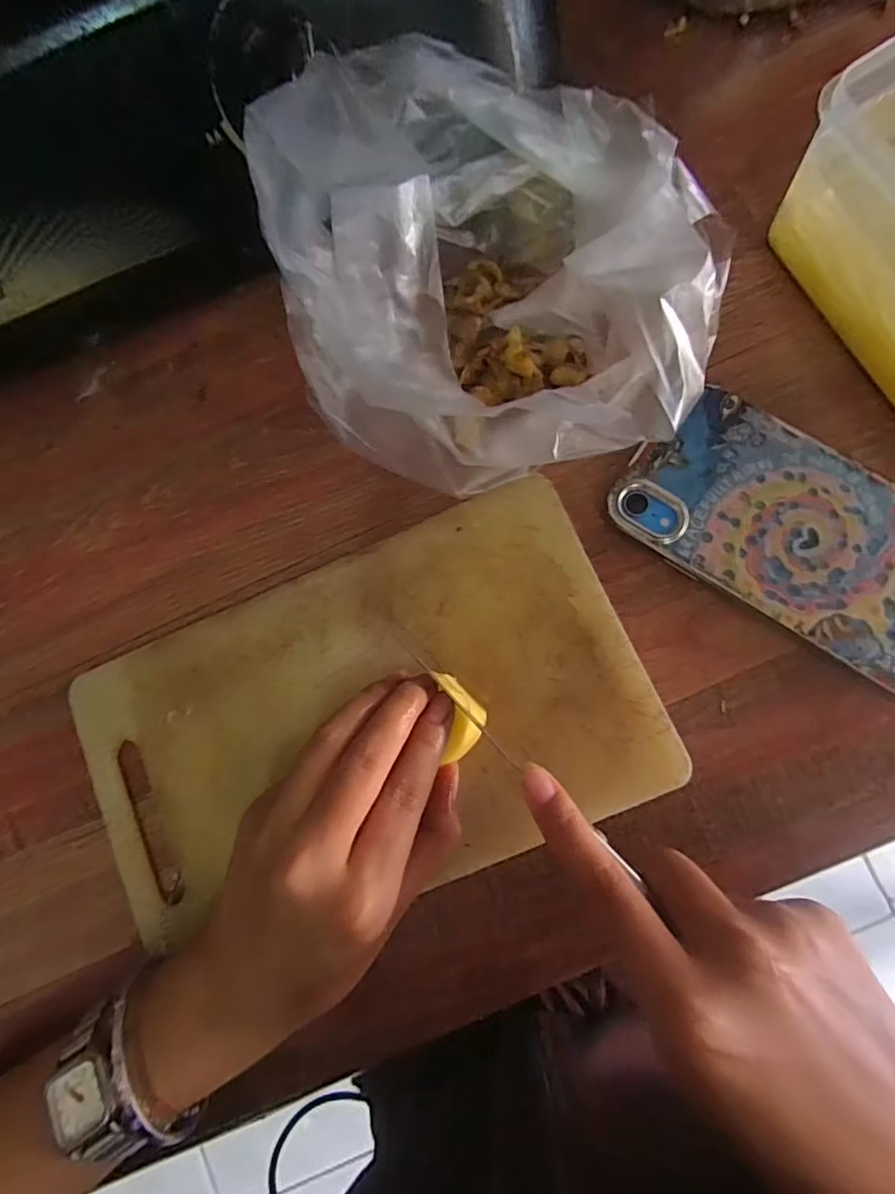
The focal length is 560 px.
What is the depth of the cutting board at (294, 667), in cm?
24.5
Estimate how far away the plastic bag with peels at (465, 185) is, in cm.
21.0
